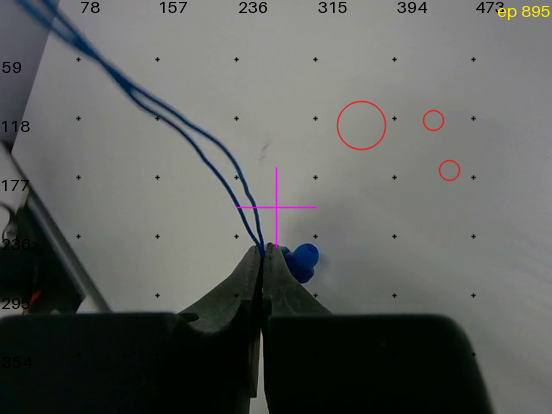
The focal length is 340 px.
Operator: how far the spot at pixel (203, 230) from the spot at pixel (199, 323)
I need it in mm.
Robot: ~177 millimetres
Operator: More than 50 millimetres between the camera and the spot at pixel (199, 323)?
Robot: Yes
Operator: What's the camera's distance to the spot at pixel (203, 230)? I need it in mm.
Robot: ~239 millimetres
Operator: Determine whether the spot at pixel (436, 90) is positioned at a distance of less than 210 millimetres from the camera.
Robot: Yes
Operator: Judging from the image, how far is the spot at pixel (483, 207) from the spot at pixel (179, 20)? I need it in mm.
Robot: ~269 millimetres
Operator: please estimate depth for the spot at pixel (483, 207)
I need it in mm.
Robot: ~141 millimetres
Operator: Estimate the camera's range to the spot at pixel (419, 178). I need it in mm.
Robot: ~157 millimetres
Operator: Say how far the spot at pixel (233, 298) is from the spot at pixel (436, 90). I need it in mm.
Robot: ~135 millimetres
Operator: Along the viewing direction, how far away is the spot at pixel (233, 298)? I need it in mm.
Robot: ~88 millimetres
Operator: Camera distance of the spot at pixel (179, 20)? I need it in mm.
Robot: ~282 millimetres
